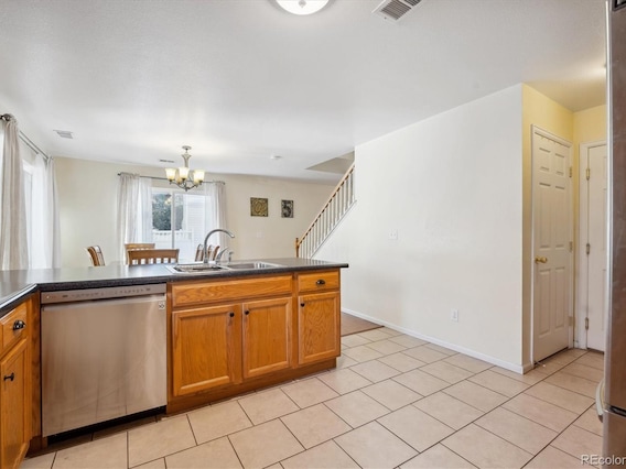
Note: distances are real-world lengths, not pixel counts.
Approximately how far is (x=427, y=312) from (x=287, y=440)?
2194 mm

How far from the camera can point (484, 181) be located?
2923mm

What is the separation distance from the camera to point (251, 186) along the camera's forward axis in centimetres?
687

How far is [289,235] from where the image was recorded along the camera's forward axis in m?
7.40

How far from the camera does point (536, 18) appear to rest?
1.86 meters

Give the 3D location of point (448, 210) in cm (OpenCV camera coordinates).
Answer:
(137, -24, 322)

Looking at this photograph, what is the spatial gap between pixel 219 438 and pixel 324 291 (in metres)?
1.27

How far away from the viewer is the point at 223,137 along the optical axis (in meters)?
4.02

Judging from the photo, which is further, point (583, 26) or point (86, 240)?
point (86, 240)

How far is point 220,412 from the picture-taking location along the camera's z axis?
2.01m

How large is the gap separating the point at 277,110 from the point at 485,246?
94.6 inches

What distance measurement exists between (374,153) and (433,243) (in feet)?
4.89

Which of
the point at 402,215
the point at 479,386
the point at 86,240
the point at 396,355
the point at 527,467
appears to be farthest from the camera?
the point at 86,240

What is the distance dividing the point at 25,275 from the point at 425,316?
11.4ft

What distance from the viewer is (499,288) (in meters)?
2.82

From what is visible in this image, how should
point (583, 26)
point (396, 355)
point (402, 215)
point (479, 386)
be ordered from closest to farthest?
point (583, 26) < point (479, 386) < point (396, 355) < point (402, 215)

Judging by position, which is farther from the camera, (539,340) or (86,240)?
(86,240)

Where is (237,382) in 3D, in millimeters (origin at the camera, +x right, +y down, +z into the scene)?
(-536, 1042, 2160)

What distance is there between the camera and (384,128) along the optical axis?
3728mm

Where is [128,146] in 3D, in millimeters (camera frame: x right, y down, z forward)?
(-2672, -1266, 4361)

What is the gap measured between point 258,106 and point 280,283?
5.95 feet

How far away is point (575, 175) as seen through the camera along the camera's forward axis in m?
3.29

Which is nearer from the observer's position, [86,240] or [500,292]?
[500,292]
